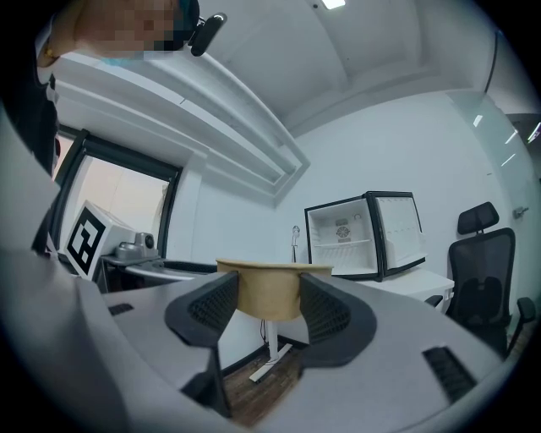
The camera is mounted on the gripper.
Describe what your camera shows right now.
In a white-walled office, my gripper holds a yellowish, cup-like object, with an open mini fridge on a white table, a black office chair and a window behind it.
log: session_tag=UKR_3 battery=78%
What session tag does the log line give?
UKR_3
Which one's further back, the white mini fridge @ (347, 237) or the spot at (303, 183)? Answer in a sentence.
The spot at (303, 183) is the more distant one.
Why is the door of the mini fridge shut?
It isn't shut; the mini fridge's door is open.
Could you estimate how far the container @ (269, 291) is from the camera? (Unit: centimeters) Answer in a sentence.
I'd estimate 8.9 cm.
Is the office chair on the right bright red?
No, the office chair is black.
